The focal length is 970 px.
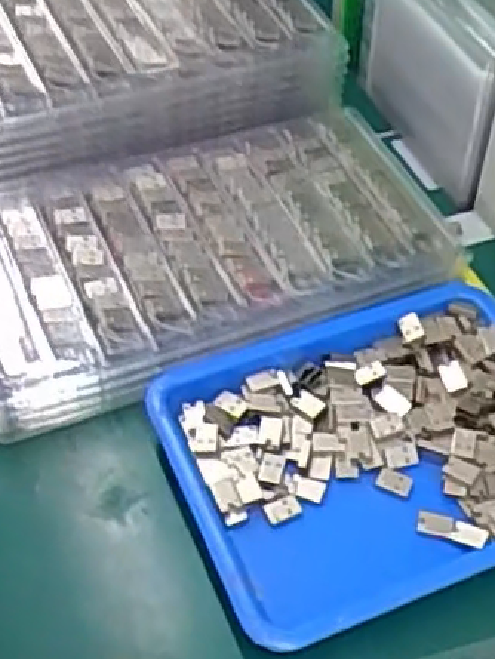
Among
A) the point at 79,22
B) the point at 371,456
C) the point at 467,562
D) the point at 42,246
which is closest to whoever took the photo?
the point at 467,562

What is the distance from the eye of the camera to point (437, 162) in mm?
707

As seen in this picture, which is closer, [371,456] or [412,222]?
[371,456]

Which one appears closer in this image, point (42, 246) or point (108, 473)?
point (108, 473)

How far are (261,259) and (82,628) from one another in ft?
0.787

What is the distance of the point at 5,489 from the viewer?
0.520 metres

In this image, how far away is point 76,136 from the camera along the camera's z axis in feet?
2.078

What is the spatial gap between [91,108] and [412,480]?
315 mm

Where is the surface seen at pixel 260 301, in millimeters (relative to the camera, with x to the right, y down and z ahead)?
(8, -17, 574)

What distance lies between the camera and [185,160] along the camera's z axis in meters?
0.654

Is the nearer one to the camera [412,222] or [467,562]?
[467,562]

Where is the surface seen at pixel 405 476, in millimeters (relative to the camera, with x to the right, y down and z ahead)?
(85, 79, 512)

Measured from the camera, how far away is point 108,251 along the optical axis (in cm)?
59.0

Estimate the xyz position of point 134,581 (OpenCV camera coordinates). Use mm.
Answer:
(-56, 126, 488)

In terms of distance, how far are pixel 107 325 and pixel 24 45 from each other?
22.4 cm

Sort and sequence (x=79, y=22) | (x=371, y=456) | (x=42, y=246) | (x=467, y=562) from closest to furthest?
(x=467, y=562) → (x=371, y=456) → (x=42, y=246) → (x=79, y=22)

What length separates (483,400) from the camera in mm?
533

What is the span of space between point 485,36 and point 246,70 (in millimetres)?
163

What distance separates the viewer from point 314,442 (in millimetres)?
525

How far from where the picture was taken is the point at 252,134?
0.669 metres

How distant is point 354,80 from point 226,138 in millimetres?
170

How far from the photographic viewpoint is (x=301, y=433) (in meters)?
0.529

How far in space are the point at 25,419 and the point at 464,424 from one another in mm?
242
